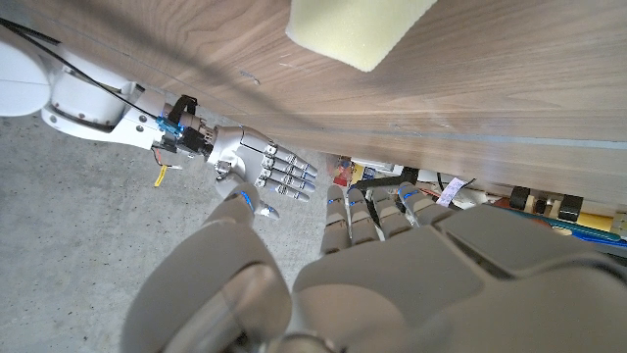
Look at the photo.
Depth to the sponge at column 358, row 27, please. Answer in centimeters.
Maybe 14.0 cm.
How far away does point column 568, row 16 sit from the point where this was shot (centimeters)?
The depth is 11.0 cm.
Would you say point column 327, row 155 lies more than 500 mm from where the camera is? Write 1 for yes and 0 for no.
1
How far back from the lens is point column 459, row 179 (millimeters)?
558 mm or so.
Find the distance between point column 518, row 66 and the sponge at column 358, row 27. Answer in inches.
The distance is about 4.5 in.
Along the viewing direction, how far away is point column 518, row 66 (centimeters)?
Somewhere near 15.0 cm.
